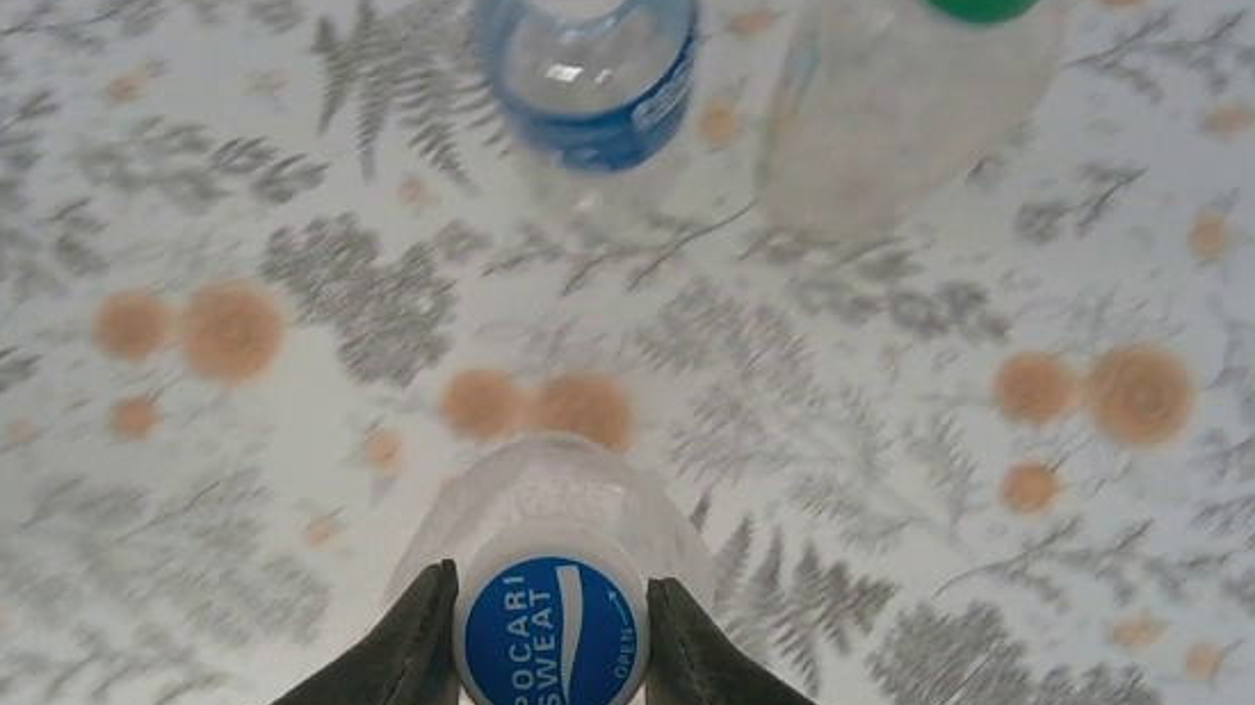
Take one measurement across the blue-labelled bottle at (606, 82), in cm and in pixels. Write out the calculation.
True size ≈ 5.6 cm
Opposite edges: (491, 82), (690, 82)
Apparent size = 690 - 491 = 199 px
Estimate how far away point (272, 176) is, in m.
0.36
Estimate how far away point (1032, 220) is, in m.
0.35
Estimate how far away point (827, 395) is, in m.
0.35
